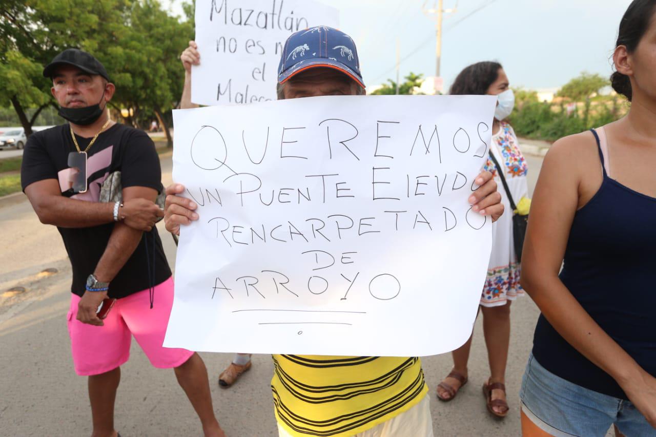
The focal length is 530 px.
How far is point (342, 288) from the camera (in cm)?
129.2
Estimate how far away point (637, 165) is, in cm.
123.3
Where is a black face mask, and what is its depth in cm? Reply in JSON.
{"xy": [82, 113], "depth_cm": 175.0}
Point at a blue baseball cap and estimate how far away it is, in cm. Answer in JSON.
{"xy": [320, 53], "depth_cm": 134.5}
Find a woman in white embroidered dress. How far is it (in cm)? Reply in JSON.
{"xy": [500, 245], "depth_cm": 211.9}
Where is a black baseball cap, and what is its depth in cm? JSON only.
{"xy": [76, 62], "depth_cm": 174.2}
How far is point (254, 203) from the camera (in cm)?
130.4
